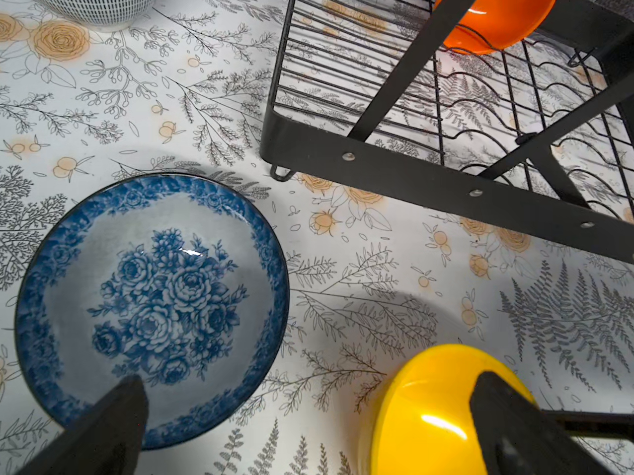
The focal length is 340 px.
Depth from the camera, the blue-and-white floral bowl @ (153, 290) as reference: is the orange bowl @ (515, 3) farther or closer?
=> Farther
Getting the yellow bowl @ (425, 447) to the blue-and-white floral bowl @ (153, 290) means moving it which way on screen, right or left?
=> Left
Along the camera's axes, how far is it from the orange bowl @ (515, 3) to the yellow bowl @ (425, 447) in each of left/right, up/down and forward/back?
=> Left 14.1 centimeters, down 33.1 centimeters, back 13.9 centimeters
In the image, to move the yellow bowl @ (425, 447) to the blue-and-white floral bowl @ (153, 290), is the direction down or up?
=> Up
